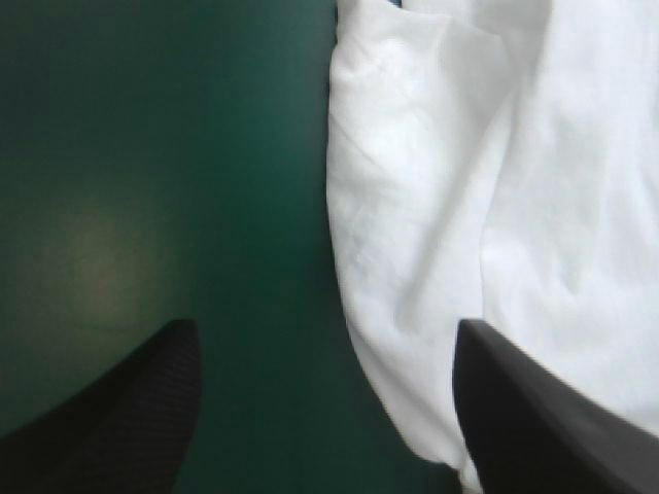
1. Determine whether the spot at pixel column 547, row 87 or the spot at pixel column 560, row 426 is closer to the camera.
Going with the spot at pixel column 560, row 426.
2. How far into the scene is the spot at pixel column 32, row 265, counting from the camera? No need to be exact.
That's 22 centimeters.
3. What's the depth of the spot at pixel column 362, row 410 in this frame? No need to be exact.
Around 22 centimeters.
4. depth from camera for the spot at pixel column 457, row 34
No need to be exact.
Roughly 21 centimeters from the viewpoint.
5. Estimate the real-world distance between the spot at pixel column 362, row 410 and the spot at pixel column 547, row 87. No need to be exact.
Best guess: 15 centimeters.
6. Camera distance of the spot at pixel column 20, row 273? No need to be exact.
Depth: 22 centimeters.
